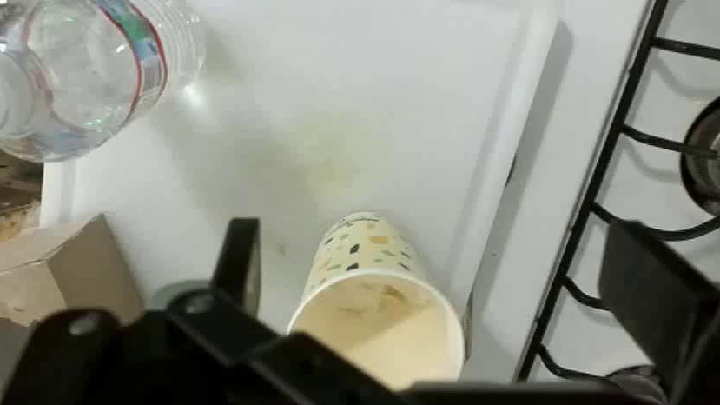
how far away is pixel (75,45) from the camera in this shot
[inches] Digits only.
8.2
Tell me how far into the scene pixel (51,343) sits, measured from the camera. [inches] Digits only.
3.9
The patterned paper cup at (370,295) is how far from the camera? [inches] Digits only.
16.2
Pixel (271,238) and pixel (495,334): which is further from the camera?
pixel (495,334)
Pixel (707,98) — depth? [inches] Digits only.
17.8
